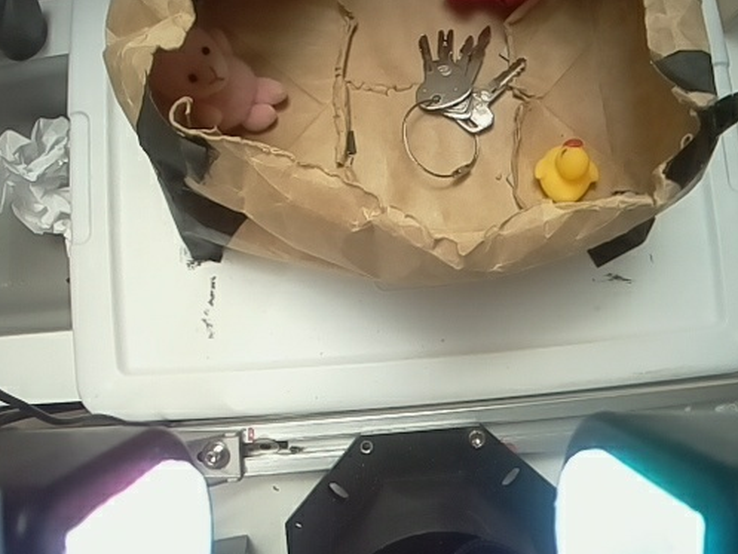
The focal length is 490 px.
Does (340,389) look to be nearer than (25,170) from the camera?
Yes

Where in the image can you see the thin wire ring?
(440,144)

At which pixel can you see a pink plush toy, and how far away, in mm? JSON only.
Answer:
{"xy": [219, 82], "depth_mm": 253}

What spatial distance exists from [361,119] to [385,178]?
0.040 meters

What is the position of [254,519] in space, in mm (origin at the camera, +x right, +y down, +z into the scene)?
(-69, 145, 286)

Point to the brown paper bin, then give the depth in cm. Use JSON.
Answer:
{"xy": [401, 235], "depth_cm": 16.3}

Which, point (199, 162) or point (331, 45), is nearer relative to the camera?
point (199, 162)

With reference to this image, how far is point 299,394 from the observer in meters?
0.283

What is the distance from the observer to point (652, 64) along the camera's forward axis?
0.190 meters

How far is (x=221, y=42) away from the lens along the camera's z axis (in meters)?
0.267

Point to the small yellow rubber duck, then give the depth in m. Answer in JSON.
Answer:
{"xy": [563, 170], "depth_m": 0.270}

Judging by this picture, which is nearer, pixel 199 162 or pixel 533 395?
pixel 199 162

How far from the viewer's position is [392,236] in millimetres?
166

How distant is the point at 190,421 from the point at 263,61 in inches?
8.79

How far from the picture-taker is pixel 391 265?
18.3 cm

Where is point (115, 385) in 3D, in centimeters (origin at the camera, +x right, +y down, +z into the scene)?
(-15.3, 6.5, 28.6)

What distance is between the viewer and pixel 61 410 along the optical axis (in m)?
0.296

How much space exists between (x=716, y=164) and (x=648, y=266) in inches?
3.09

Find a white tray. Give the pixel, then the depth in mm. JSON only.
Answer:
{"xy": [401, 348], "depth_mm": 284}

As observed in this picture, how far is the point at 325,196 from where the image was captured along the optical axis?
16.6 cm

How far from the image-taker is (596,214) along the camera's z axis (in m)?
0.168

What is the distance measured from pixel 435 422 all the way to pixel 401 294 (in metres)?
0.076
